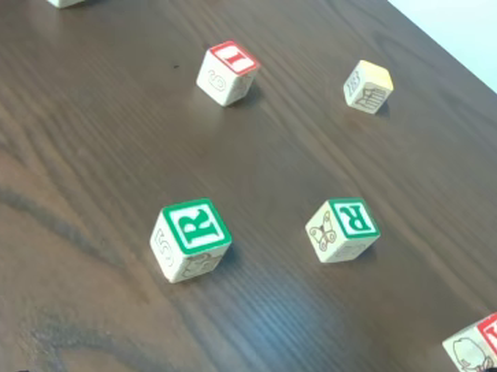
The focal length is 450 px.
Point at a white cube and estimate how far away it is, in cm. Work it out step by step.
Position in the image: (230, 67)
Endpoints: (208, 95), (243, 51)
Apparent size = √((243 - 208)² + (95 - 51)²) = 56 px
Real size ≈ 4.0 cm
Depth = focal length × real size / apparent size = 450 × 4.0 / 56 = 32.1 cm
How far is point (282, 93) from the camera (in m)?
0.371
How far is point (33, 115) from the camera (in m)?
0.263
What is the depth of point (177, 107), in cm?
31.4
